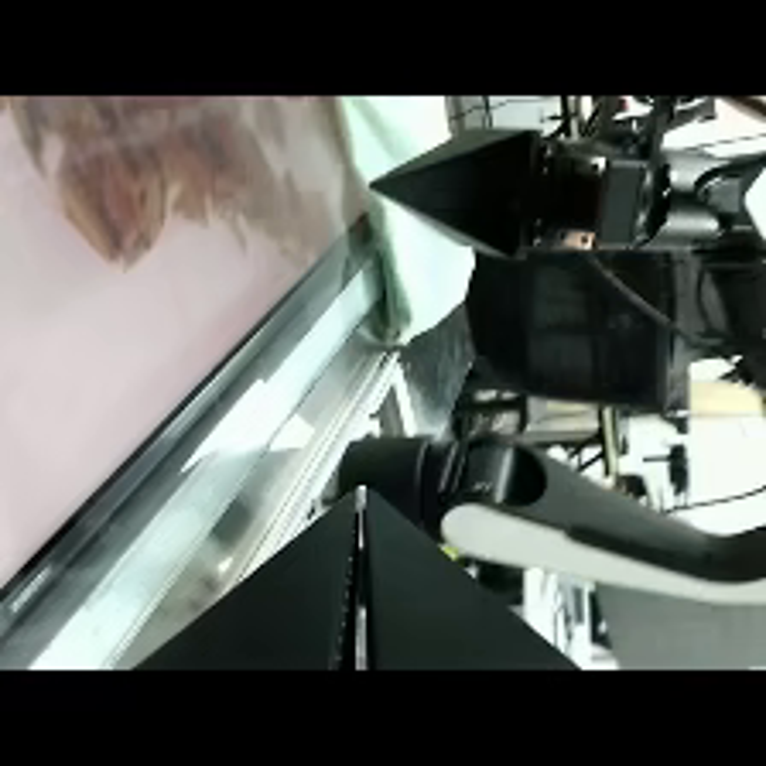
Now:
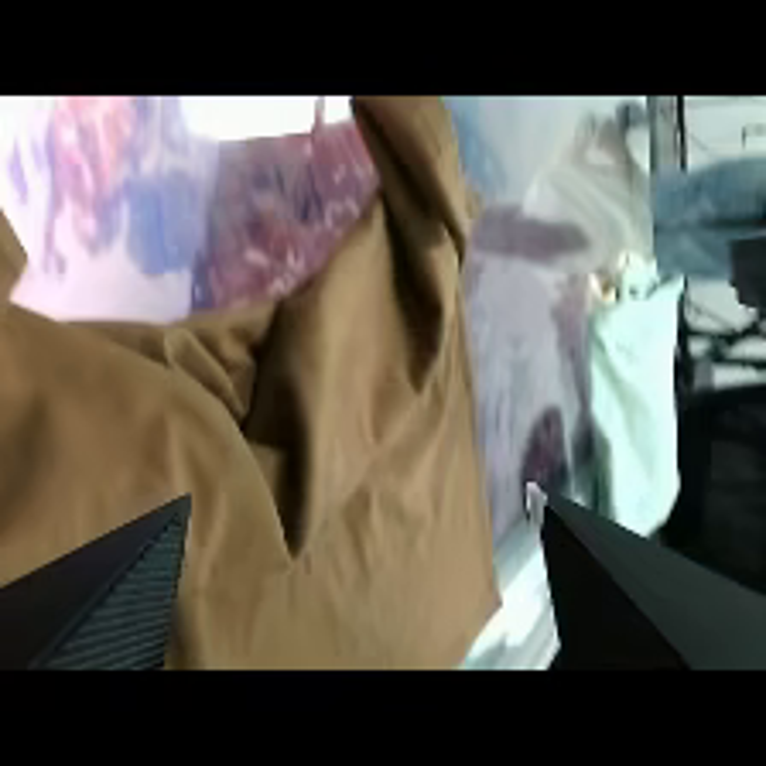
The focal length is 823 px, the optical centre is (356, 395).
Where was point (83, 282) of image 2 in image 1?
out of view
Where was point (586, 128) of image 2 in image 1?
out of view
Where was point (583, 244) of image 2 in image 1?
out of view
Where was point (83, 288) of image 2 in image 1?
out of view
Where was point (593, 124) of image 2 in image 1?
out of view
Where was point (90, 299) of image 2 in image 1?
out of view
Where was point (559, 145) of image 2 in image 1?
out of view
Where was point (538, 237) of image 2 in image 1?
out of view
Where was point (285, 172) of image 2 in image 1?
out of view
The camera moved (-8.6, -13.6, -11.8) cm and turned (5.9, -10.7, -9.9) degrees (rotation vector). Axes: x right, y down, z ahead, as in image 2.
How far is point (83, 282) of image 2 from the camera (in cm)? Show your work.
Match in image 1: out of view, so can't triangulate
Estimated depth ≈ 34.2 cm
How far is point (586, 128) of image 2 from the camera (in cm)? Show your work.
Match in image 1: out of view, so can't triangulate
Estimated depth ≈ 85.1 cm
